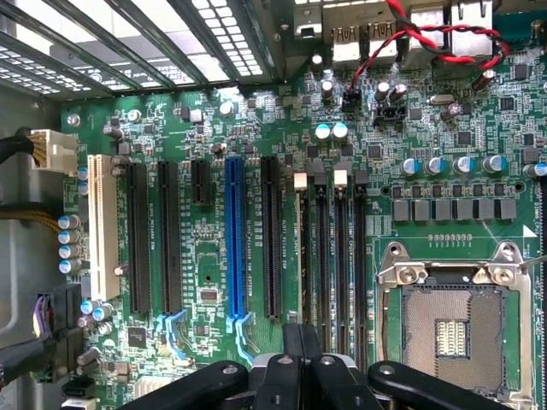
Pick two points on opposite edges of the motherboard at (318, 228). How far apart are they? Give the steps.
Real size ~ 27.1 cm
Endpoints: (67, 229), (541, 228)
Size in pixels = sqrt((541 - 67)**2 + (229 - 228)**2) = 474 px
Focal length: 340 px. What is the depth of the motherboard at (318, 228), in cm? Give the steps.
Depth = focal length * real size / size in pixels = 340 * 27.1 / 474 = 19.4 cm
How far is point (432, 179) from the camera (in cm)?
18.1
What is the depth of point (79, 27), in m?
0.139
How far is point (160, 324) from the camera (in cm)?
20.3
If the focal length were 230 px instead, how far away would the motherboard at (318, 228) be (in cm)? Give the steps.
Depth = focal length * real size / size in pixels = 230 * 27.1 / 474 = 13.1 cm
